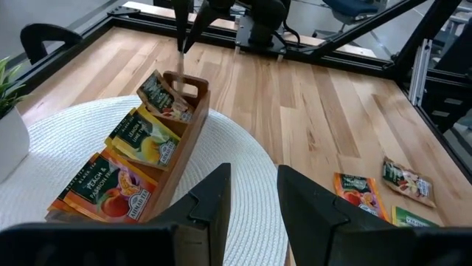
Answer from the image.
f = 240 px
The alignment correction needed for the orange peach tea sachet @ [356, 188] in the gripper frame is 157 mm to the right and 130 mm down.
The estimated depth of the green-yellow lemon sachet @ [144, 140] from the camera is 277 mm.
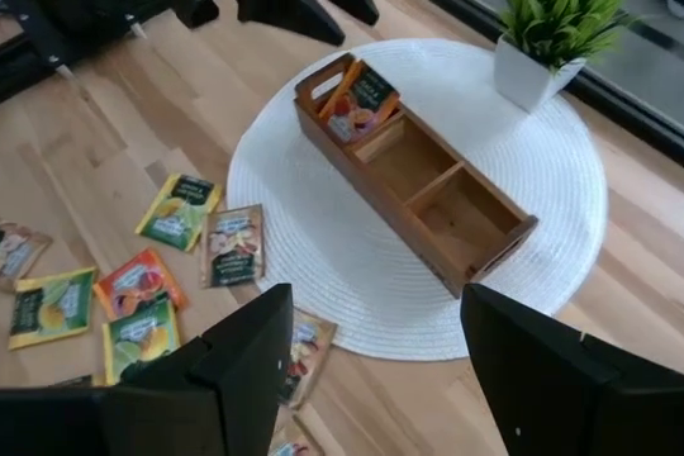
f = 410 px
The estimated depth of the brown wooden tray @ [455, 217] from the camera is 378 mm.
